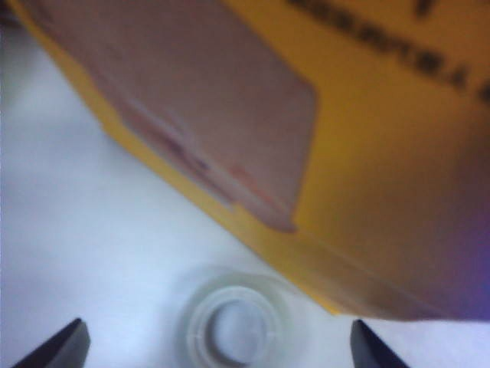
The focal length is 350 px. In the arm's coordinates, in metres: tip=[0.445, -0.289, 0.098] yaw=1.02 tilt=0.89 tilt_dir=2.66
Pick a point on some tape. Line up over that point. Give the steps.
Tape: pixel (229, 330)
Where the gripper would land: (241, 324)
Offset right in the picture ≈ -0.004 m
Offset up in the picture ≈ -0.003 m
Picture right, in the arm's axes = (cos(yaw), sin(yaw)) = (cos(1.02), sin(1.02)) = (0.523, 0.852)
Picture up, in the arm's axes = (-sin(yaw), cos(yaw)) = (-0.852, 0.523)
Move = offset right × picture right + offset up × picture up = -0.004 × (0.523, 0.852) + (-0.003) × (-0.852, 0.523) = (0.000, -0.005) m
Target = tip + move = (0.445, -0.289) + (0.000, -0.005) = (0.445, -0.294) m
Length of the move = √(0.000² + (-0.005)²) = 0.005 m
Lined up before moving (within 0.02 m)? 0.005 < 0.02, so yes
